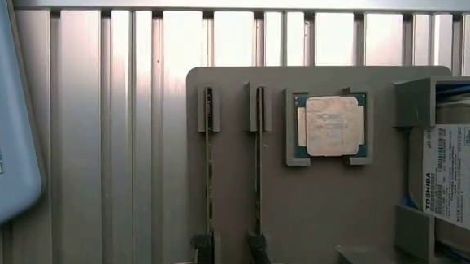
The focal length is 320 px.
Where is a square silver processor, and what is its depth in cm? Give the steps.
Position in the image: (332, 121)
Edge pixels: (298, 125), (363, 125)
Apparent size = 363 - 298 = 65 px
Actual size ~ 4.9 cm
Distance = focal length * actual size / apparent size = 320 * 4.9 / 65 = 24.1 cm
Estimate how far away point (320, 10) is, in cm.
25.3
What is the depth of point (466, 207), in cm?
18.7
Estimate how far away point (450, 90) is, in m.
0.207
